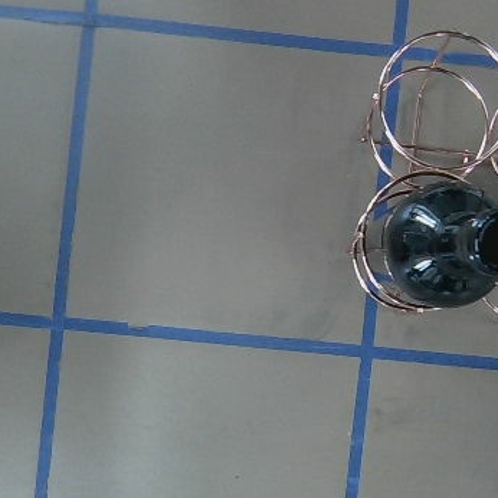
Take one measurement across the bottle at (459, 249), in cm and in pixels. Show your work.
Physical size: about 6.8 cm
Edge pixels: (414, 193), (491, 288)
Apparent size = sqrt((491 - 414)^2 + (288 - 193)^2) = 122 px
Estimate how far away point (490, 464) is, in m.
0.540
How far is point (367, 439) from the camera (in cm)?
53.6
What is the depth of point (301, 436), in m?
0.535
